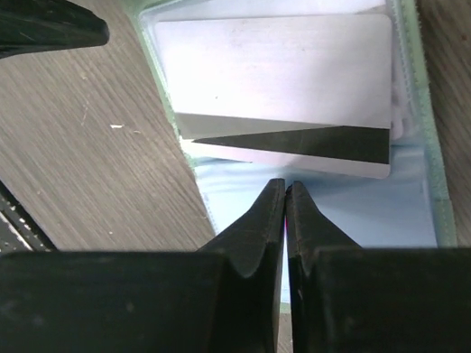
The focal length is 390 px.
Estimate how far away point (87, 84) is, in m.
0.18
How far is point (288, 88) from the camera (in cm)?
13.4
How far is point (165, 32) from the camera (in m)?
0.14
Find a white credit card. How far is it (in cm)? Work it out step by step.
Position in the image: (278, 81)
Endpoints: (273, 18), (273, 163)
Size in pixels = 163 - 18 = 145 px
Real size ≈ 5.3 cm
Distance = focal length * real size / size in pixels = 390 * 5.3 / 145 = 14.3 cm
